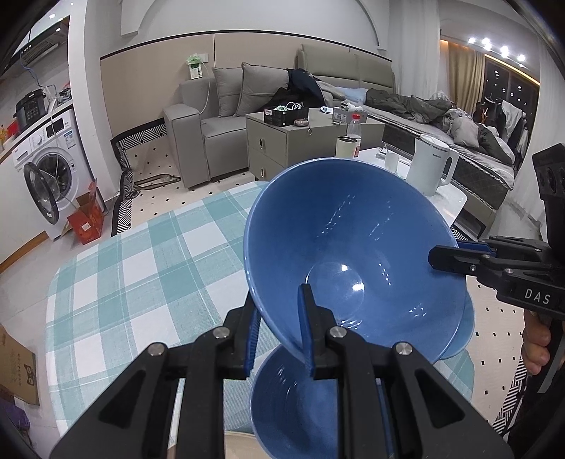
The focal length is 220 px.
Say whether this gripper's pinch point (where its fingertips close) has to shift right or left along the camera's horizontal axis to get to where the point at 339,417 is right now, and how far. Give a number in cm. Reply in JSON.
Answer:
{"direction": "right", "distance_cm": 1.8}

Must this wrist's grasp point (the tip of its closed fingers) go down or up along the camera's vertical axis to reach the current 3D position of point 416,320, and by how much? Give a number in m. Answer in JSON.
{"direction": "down", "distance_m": 0.034}

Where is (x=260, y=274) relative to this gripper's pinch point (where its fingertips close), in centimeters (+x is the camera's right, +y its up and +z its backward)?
(-1.1, 1.2, 1.1)

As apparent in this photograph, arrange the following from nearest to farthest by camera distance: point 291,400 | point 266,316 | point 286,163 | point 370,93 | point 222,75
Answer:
point 266,316 < point 291,400 < point 286,163 < point 222,75 < point 370,93

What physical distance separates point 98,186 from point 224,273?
1500 mm

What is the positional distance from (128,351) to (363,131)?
4.214 feet

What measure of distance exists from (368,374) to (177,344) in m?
0.297

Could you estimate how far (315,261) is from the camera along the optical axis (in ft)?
0.619

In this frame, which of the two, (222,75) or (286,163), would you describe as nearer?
(286,163)

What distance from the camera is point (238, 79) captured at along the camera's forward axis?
1380 millimetres

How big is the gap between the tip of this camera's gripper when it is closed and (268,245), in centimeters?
3.1

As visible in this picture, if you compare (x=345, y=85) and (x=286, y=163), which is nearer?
(x=286, y=163)

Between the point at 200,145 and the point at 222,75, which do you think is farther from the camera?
the point at 222,75

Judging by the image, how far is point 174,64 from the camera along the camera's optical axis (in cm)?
125.1

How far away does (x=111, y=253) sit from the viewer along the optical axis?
14.99 inches

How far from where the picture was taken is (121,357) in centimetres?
22.8

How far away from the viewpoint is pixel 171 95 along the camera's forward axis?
1432mm

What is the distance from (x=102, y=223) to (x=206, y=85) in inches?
54.33

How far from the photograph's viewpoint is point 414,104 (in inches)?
57.92

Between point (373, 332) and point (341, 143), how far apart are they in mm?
757

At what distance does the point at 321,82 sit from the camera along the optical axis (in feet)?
4.798

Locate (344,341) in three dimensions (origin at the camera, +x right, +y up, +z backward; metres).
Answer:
(0.024, -0.041, -0.073)

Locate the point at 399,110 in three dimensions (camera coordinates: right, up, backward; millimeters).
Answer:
(1118, 1172, -1576)

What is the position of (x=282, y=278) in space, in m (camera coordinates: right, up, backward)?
(0.001, -0.031, -0.150)

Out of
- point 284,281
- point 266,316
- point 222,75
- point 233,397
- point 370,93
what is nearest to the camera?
point 266,316

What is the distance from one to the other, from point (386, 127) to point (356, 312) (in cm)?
172.3

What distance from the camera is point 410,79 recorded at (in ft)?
7.182
